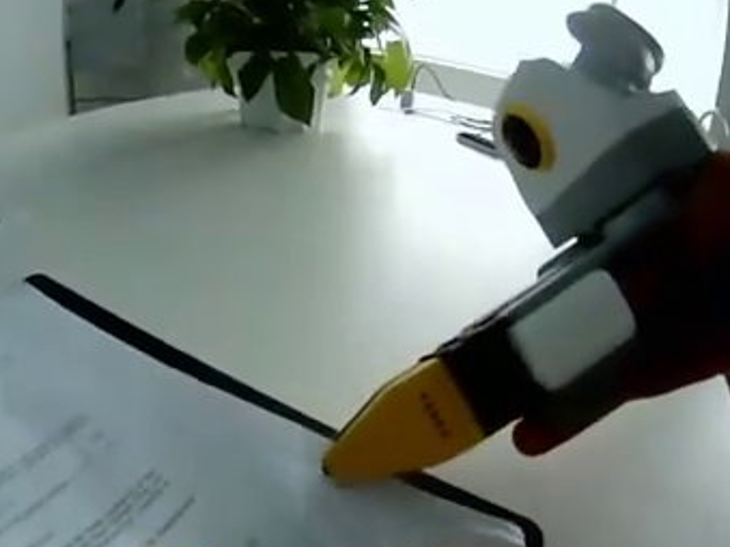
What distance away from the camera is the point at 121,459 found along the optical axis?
13.1 cm

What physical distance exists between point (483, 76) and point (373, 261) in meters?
1.981

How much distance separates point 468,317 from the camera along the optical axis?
0.263 metres

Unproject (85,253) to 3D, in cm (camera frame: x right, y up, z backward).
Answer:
(-19.4, 2.1, -27.6)

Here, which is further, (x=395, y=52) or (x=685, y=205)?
(x=395, y=52)

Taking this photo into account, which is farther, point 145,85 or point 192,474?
point 145,85

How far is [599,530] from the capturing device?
14.1 centimetres

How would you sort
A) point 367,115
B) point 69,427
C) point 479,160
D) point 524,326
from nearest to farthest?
point 524,326
point 69,427
point 479,160
point 367,115

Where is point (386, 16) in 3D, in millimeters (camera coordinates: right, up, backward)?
(45, 403, -628)

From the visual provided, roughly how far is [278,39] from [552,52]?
1796mm

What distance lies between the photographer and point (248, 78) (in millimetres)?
581

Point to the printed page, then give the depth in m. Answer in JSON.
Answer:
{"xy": [20, 481], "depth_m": 0.111}

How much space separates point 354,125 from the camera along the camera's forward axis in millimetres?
787

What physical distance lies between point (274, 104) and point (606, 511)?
62.8 centimetres

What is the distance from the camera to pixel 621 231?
0.394 ft

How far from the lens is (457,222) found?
0.403 metres

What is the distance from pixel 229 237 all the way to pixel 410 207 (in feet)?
0.576

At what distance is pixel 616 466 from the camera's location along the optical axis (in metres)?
0.172
